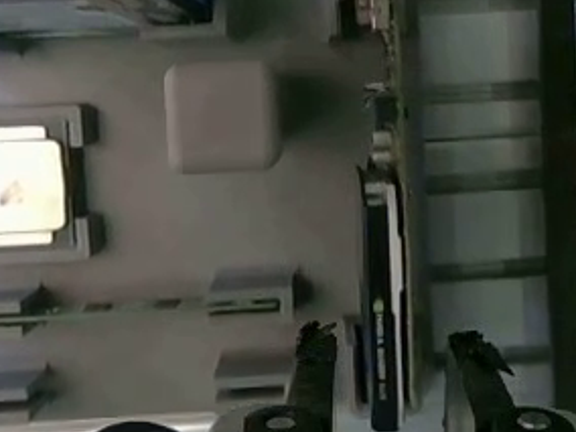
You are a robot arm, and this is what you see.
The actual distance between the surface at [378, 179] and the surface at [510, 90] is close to 4.1 inches.
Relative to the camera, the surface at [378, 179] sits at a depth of 10.9 inches.
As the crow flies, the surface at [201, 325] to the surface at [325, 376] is 8.9 inches.
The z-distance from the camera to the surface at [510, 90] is 13.5 inches.
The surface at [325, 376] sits 5.4 inches from the camera.
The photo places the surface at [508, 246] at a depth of 14.0 inches.
